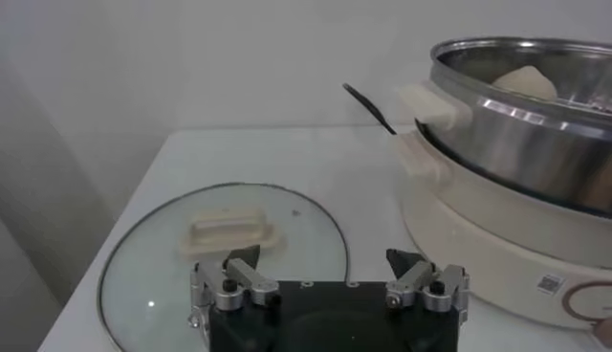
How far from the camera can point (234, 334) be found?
0.131 metres

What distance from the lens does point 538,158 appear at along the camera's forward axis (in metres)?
0.251

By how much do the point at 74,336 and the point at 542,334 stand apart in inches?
18.01

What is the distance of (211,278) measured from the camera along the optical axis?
164mm

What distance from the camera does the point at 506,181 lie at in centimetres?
27.4

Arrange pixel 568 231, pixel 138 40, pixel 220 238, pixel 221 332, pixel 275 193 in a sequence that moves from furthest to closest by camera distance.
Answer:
pixel 138 40 > pixel 275 193 > pixel 220 238 > pixel 568 231 > pixel 221 332

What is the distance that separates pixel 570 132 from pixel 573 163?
0.025m

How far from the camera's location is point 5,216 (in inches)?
27.88

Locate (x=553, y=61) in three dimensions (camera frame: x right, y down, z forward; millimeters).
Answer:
(320, -150, 405)

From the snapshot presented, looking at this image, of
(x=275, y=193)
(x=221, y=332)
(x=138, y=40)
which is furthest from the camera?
(x=138, y=40)

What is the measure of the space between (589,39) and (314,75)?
1.832 feet

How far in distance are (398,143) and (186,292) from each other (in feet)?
0.934

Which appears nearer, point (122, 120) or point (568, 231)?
point (568, 231)

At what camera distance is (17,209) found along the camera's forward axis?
701 mm

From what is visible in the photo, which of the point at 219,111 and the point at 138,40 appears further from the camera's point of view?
the point at 219,111

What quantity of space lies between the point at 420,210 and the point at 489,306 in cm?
12.4

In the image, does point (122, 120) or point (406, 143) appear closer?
point (406, 143)

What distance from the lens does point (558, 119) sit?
0.235 metres

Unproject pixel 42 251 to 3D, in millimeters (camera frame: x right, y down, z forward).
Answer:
(-659, 183, 773)

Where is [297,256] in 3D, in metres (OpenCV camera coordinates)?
(-0.012, 0.096, 0.382)

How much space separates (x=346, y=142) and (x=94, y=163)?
53.4 cm

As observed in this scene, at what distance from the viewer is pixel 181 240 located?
349mm

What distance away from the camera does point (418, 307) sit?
148mm
